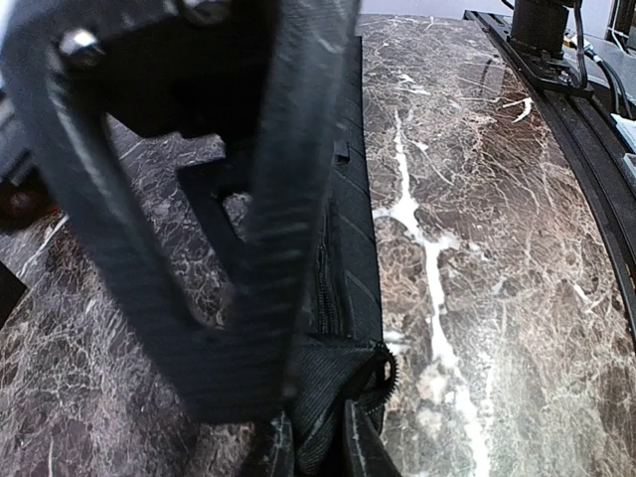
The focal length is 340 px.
What is the Euclidean distance between the point at (190, 229) and the point at (410, 261)?
Options: 110 millimeters | 68 millimeters
-> 110 millimeters
Camera-to-point at (427, 330) range?
Options: 272 millimeters | 181 millimeters | 81 millimeters | 121 millimeters
-> 121 millimeters
Camera-to-point at (410, 261) range?
Options: 142 millimeters | 254 millimeters
-> 142 millimeters
How much depth separates the point at (570, 374) from the point at (421, 49)?
Options: 372 millimeters | 209 millimeters | 661 millimeters
-> 209 millimeters
please estimate depth for the point at (369, 377)
Options: 93 millimeters | 59 millimeters
-> 93 millimeters
How much distance lies between the point at (421, 49) and the point at (570, 374), point to point?
Options: 328 millimeters | 150 millimeters | 222 millimeters | 101 millimeters
-> 328 millimeters
